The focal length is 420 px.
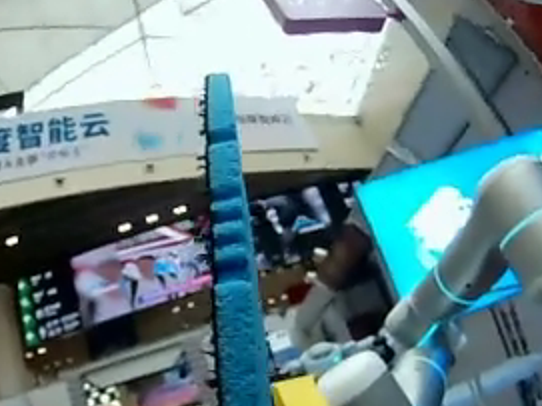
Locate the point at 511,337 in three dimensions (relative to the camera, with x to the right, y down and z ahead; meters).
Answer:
(2.225, 1.101, 3.305)

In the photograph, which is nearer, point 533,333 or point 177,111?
point 533,333

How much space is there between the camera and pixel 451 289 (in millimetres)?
549

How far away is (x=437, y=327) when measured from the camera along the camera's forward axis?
23.05 inches

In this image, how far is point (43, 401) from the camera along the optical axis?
5.846 metres

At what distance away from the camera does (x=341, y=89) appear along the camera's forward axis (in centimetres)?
599.7

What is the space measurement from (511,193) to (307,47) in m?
5.633

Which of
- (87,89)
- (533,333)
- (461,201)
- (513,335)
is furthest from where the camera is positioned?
(87,89)

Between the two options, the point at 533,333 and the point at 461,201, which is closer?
the point at 461,201

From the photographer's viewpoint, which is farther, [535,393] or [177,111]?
[177,111]

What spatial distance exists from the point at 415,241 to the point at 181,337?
5.672m

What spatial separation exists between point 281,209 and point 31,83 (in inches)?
182.85

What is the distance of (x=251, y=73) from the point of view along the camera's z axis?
6216 millimetres

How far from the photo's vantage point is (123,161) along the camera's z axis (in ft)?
19.499

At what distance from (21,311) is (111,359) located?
186.3 cm

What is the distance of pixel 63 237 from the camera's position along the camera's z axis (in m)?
6.413

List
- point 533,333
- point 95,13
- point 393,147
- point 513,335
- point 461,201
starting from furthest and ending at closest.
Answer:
point 95,13
point 393,147
point 513,335
point 533,333
point 461,201

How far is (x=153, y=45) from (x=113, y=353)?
4.949 m

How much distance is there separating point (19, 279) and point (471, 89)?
735.2cm

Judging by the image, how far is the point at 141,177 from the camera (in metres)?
5.881

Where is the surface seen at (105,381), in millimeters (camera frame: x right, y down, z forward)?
(-2760, 2784, 6096)

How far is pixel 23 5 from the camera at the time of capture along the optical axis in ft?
15.965

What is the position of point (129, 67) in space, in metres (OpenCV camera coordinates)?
(-2.148, -2.230, 6.163)
